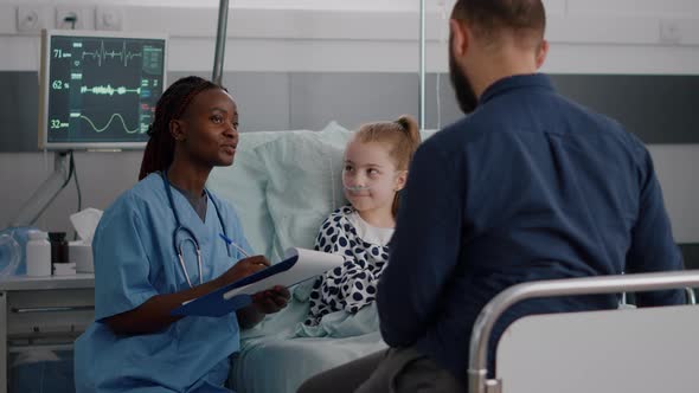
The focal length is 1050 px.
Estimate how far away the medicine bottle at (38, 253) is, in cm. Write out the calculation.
Edges: (38, 230), (39, 277)
True span ≈ 13.0 cm
Apparent span = √((39 − 38)² + (277 − 230)²) = 47 px
Distance = focal length × true span / apparent span = 1050 × 13.0 / 47 = 290.4 cm
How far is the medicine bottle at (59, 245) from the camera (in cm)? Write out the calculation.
Edges: (56, 231), (61, 263)
True span ≈ 9.2 cm
Apparent span = √((61 − 56)² + (263 − 231)²) = 32 px
Distance = focal length × true span / apparent span = 1050 × 9.2 / 32 = 301.9 cm
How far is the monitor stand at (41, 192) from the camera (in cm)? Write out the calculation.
Edges: (68, 153), (20, 226)
True span ≈ 27.7 cm
Apparent span = √((68 − 20)² + (226 − 153)²) = 87 px
Distance = focal length × true span / apparent span = 1050 × 27.7 / 87 = 334.3 cm
